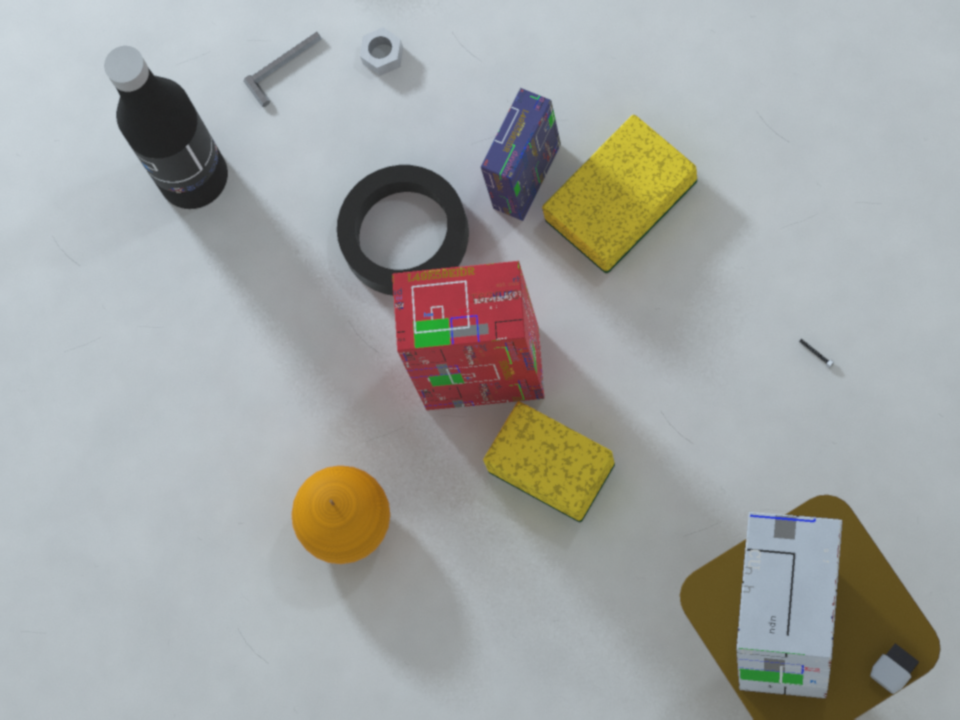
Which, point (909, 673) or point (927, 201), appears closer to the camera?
point (909, 673)

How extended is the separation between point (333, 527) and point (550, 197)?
1.068 feet

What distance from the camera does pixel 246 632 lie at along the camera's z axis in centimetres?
193.8

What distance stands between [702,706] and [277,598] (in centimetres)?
34.5

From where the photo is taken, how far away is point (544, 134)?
6.434 ft

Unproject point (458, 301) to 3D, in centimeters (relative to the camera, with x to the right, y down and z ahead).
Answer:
(-1.6, -4.3, 182.4)

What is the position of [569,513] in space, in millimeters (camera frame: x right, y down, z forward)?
(70, 120, 1918)

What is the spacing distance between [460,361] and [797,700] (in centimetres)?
35.6

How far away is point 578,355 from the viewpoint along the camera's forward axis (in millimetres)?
1973

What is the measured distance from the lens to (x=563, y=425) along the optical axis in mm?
1919

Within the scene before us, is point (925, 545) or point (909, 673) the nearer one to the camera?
point (909, 673)

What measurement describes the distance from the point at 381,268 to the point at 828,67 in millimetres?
404

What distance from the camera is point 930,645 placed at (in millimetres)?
1752

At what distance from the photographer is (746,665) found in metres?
1.658

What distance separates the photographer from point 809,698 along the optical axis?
1.751 meters

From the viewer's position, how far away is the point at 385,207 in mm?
2029
